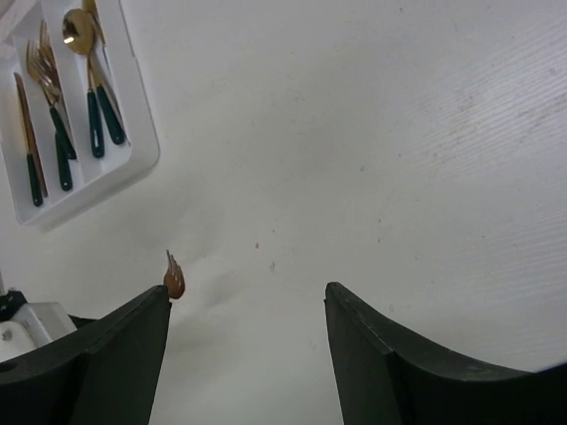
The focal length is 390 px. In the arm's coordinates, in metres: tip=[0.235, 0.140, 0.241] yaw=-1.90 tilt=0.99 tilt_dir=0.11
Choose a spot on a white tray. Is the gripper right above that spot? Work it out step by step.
White tray: at (97, 178)
Spot straight below the gripper: (396, 258)
Gap right in the picture ≈ -0.328 m
Gap up in the picture ≈ 0.092 m
Picture right, in the arm's axes = (cos(yaw), sin(yaw)) = (cos(-1.90), sin(-1.90)) = (-0.323, -0.946)
Picture up, in the arm's axes = (-sin(yaw), cos(yaw)) = (0.946, -0.323)
Move = gap right × picture right + gap up × picture up = -0.328 × (-0.323, -0.946) + 0.092 × (0.946, -0.323) = (0.193, 0.281) m
New position = tip + move = (0.235, 0.140) + (0.193, 0.281) = (0.428, 0.421) m
Distance to move = √(0.193² + 0.281²) = 0.341 m
Lined up (within 0.02 m)? 0.341 ≥ 0.02, so no
